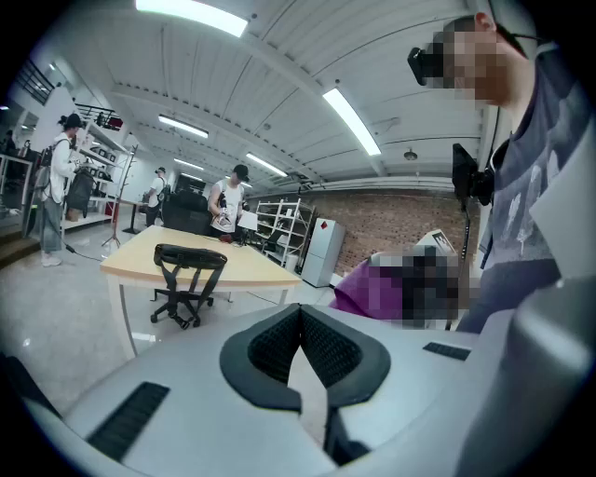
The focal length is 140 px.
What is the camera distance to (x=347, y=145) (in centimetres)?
236.8

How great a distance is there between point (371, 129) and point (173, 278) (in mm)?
2765

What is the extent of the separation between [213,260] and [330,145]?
2963 millimetres

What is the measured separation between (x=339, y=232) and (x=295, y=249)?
1.57 m

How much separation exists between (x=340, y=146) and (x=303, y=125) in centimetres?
84.7

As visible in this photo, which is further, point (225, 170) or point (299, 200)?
point (225, 170)

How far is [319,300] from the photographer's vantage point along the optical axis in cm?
247.9

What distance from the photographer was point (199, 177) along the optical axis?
511.3cm

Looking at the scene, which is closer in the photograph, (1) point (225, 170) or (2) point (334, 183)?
(2) point (334, 183)

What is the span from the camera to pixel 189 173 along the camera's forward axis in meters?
4.72

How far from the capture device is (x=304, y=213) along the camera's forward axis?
4589 mm

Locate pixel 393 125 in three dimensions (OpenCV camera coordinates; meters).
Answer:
(1.379, -1.607, 1.470)

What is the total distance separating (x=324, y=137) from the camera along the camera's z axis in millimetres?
2337

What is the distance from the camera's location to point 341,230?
3226 millimetres

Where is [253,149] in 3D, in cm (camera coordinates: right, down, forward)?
(-115.2, -230.1, 327.2)

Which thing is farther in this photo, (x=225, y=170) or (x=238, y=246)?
(x=225, y=170)

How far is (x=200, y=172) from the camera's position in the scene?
16.675 ft

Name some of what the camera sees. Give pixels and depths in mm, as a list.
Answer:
- backpack [190,256]: 559 mm
